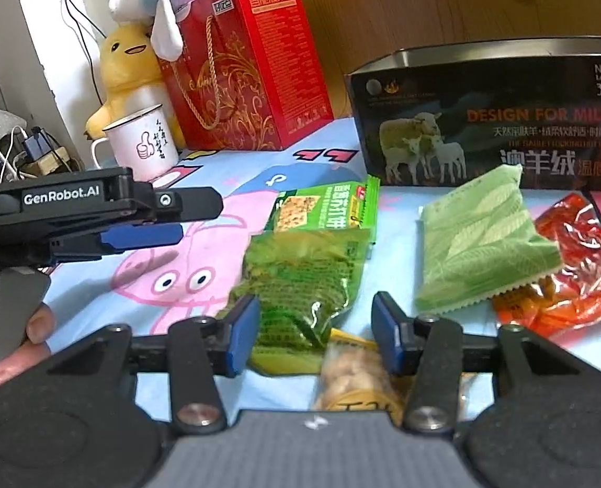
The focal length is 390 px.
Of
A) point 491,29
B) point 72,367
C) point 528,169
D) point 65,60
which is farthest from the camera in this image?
point 65,60

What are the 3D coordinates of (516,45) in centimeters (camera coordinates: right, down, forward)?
(18.6, -16.7, 26.6)

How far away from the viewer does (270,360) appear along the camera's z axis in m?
0.166

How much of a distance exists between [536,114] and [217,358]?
20.9 centimetres

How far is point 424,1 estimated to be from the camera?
35.1cm

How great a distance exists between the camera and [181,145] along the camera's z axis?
0.549 m

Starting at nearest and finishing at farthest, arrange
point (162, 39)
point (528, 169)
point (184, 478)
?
point (184, 478) < point (528, 169) < point (162, 39)

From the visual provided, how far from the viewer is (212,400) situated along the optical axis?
6.4 cm

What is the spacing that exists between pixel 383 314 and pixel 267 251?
0.110 metres

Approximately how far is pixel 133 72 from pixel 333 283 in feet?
1.526

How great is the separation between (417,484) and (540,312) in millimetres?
121

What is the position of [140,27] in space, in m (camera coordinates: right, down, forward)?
(-0.239, -0.310, 0.471)

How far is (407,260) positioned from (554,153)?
0.113 meters

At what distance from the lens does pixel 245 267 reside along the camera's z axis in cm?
21.4

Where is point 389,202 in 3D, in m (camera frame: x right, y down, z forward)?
(0.060, -0.027, 0.255)

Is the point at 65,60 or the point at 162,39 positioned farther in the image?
the point at 65,60

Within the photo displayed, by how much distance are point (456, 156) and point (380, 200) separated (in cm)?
6.0

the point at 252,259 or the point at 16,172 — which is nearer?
the point at 252,259

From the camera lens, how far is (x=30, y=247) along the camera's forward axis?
0.161 metres

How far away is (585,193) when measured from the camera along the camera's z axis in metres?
0.190

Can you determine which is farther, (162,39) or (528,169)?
(162,39)

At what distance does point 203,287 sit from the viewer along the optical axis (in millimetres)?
237

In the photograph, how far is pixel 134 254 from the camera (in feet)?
1.000
